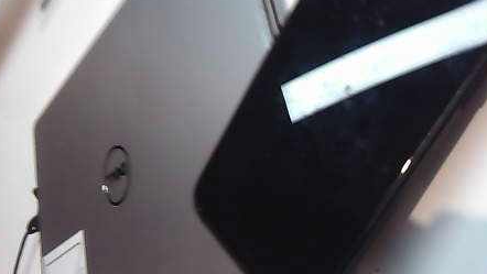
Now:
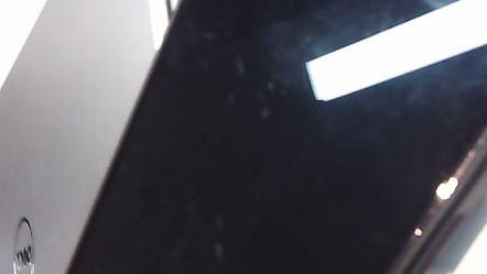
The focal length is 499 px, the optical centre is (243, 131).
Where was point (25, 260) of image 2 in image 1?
[119, 175]
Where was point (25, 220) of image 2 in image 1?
[117, 147]
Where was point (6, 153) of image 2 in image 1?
[85, 112]
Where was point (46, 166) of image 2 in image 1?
[141, 98]
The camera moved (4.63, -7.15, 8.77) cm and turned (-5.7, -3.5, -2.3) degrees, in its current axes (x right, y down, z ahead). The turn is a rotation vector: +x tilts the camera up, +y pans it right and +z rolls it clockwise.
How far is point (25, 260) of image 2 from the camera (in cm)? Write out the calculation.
Match in image 1: (119, 175)
Lens distortion: small
With the camera's turn undone = (119, 175) rotated by (5.7, 3.5, 2.3) degrees = (151, 121)
Disparity in y = 121 − 260 = -139 px
Pixels from centre = 121 − 131 = -10 px
Depth = (focal length × move down − pixels from centre × move ahead) / disparity = (499 × (-7.15) − (-10) × 8.77) / (-139) = (-3567.85 − (-87.7)) / (-139) = -3480.15 / (-139) = 25.0 cm
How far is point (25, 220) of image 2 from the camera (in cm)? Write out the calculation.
Match in image 1: (117, 147)
Lens distortion: small
With the camera's turn undone = (117, 147) rotated by (5.7, 3.5, 2.3) degrees = (149, 93)
Disparity in y = 93 − 220 = -127 px
Pixels from centre = 93 − 131 = -38 px
Depth = (focal length × move down − pixels from centre × move ahead) / disparity = (499 × (-7.15) − (-38) × 8.77) / (-127) = (-3567.85 − (-333.26)) / (-127) = -3234.59 / (-127) = 25.5 cm
